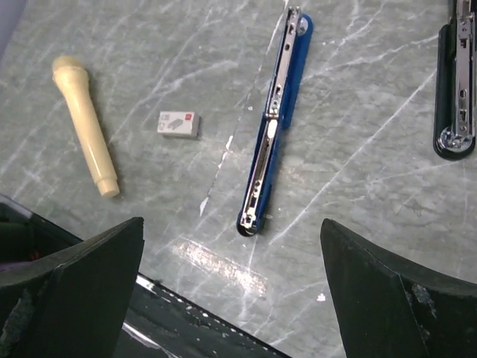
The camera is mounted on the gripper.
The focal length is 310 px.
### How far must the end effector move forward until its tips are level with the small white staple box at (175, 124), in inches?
9.8 in from the fingertips.

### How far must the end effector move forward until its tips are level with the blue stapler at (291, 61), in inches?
10.9 in from the fingertips.

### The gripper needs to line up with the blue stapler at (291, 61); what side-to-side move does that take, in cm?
Probably 6.3 cm right.

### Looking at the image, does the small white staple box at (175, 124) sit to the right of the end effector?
No.

